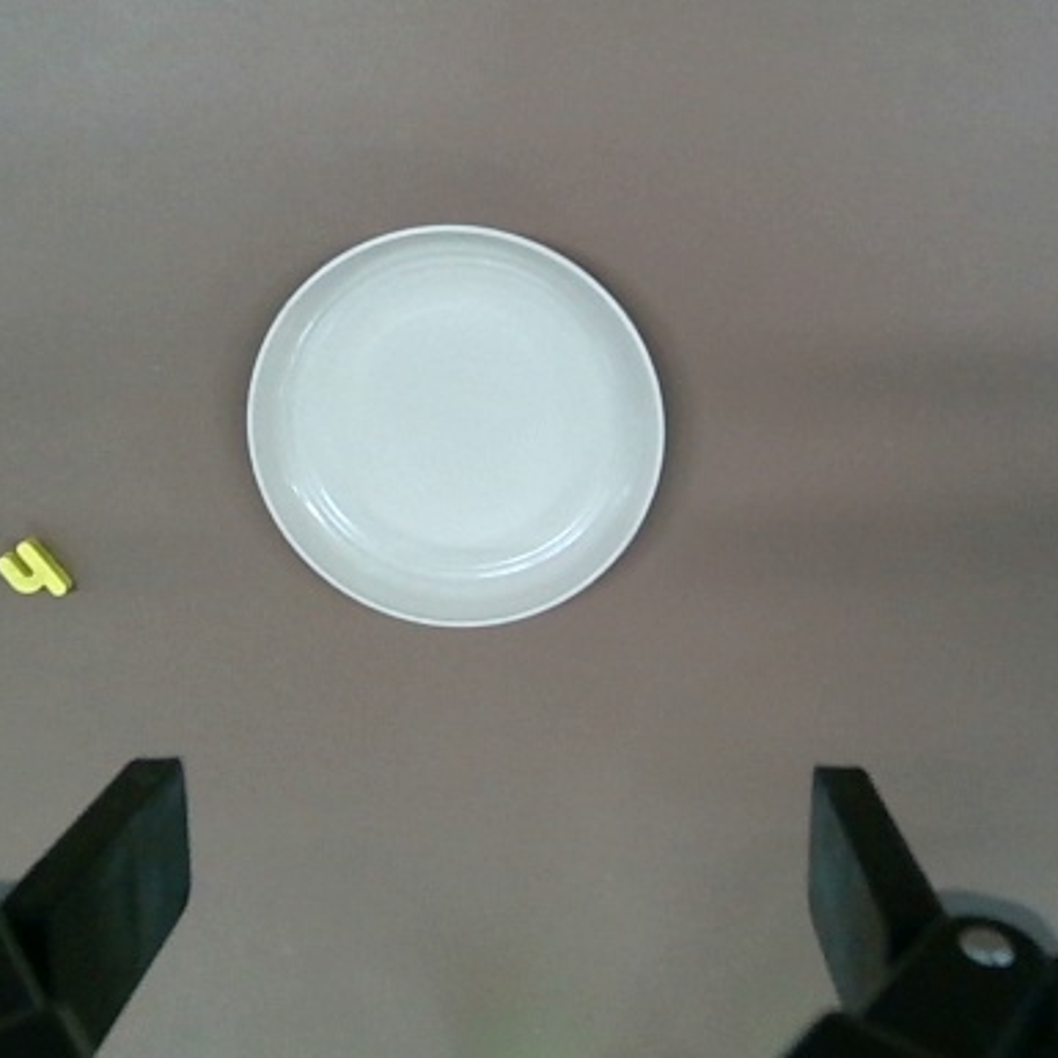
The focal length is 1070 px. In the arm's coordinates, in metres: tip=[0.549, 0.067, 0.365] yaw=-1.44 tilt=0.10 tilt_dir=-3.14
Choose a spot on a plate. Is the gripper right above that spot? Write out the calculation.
Plate: pixel (452, 397)
Where the gripper would land: (558, 361)
Gap right in the picture ~ -0.053 m
Gap up in the picture ~ -0.017 m
Picture right, in the arm's axes = (cos(yaw), sin(yaw)) = (cos(-1.44), sin(-1.44)) = (0.130, -0.991)
Picture up, in the arm's axes = (-sin(yaw), cos(yaw)) = (0.991, 0.130)
Move = gap right * picture right + gap up * picture up = -0.053 * (0.130, -0.991) + (-0.017) * (0.991, 0.130) = (-0.024, 0.050) m
Goal = tip + move = (0.549, 0.067) + (-0.024, 0.050) = (0.525, 0.117) m
Length of the move = sqrt((-0.024)**2 + 0.050**2) = 0.055 m
Lined up (within 0.02 m)? 0.055 >= 0.02, so no
